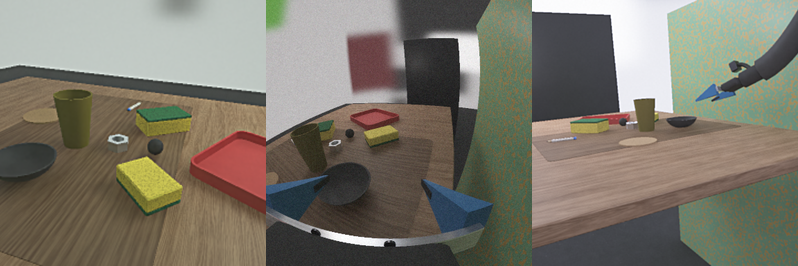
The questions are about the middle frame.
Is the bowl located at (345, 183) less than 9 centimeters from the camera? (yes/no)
No.
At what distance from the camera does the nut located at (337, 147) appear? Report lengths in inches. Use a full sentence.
From the lens, the nut located at (337, 147) is about 12.8 inches away.
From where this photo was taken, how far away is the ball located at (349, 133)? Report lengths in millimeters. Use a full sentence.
The ball located at (349, 133) appears at a camera distance of 390 millimeters.
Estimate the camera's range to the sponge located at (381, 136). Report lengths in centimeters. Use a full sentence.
The sponge located at (381, 136) has a depth from the camera of 34.7 centimeters.
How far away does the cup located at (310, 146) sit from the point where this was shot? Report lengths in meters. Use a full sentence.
The z-distance from the camera to the cup located at (310, 146) is 0.215 meters.
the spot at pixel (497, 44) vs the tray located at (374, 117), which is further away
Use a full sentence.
Of the spot at pixel (497, 44) and the tray located at (374, 117), the one sitting further away is the tray located at (374, 117).
